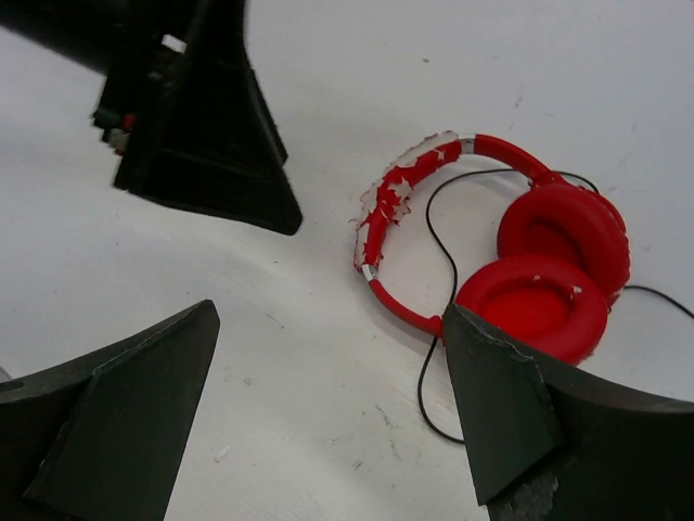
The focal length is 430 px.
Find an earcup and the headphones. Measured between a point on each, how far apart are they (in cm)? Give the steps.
Earcup: at (536, 297), depth ~ 26.9 cm
Headphones: at (557, 277), depth ~ 26.5 cm
Gap in the image plane ~ 1.8 cm
Depth gap = 26.9 - 26.5 = 0.4 cm
Straight-line distance = sqrt(gap in the image plane**2 + depth gap**2) = sqrt(1.8**2 + 0.4**2) = 1.8 cm
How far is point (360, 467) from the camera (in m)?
0.280
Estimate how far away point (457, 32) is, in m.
0.474
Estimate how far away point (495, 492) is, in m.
0.100
